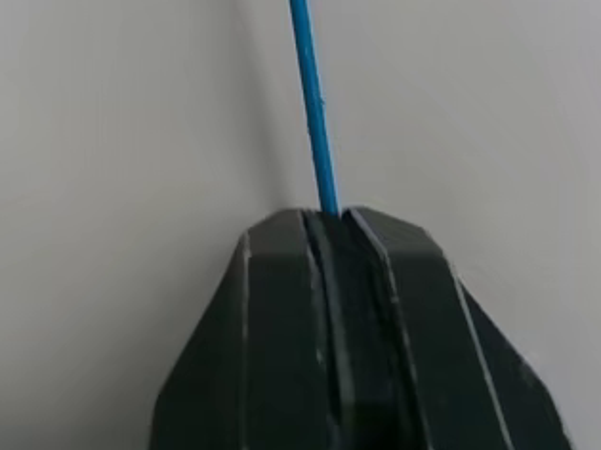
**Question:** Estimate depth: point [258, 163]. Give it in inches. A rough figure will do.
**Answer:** 4 inches

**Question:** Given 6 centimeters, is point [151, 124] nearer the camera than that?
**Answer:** no

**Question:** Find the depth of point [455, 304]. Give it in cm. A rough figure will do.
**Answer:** 7 centimeters

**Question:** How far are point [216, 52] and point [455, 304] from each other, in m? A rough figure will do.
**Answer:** 0.05 meters

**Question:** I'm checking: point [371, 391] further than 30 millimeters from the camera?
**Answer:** yes

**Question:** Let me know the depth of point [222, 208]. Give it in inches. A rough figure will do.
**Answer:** 4 inches

